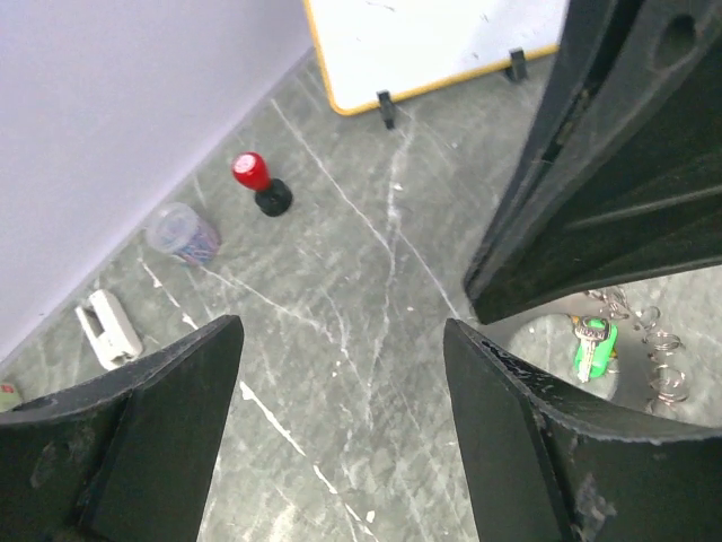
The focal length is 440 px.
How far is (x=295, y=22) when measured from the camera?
598 millimetres

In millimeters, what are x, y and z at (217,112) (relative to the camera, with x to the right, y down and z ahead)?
(-194, -219, 597)

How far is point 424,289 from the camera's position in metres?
0.42

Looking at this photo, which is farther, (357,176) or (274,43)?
(274,43)

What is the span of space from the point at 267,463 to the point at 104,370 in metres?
0.24

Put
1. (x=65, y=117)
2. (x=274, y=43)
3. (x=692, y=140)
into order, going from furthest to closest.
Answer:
1. (x=274, y=43)
2. (x=65, y=117)
3. (x=692, y=140)

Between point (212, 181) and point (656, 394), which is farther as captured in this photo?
point (212, 181)

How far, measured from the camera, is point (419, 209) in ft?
1.50

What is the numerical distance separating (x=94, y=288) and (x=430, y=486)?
1.545 ft

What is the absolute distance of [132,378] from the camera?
93 mm

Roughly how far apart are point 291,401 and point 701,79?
38.3cm

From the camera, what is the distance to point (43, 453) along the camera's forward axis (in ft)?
0.20

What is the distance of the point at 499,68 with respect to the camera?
476 millimetres

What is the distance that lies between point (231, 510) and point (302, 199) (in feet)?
1.06

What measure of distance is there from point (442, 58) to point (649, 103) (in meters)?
0.45

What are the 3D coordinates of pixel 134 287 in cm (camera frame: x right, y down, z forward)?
(-27.5, 1.6, 53.7)

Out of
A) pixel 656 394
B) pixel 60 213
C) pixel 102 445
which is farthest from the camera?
pixel 60 213

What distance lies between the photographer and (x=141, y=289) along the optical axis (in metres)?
0.53

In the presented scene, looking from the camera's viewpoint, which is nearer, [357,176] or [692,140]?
[692,140]

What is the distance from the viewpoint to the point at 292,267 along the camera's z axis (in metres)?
0.48

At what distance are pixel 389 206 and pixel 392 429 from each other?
0.741 feet

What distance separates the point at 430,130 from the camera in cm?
49.7

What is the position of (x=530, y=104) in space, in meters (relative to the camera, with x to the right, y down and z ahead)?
(0.183, -0.182, 0.470)
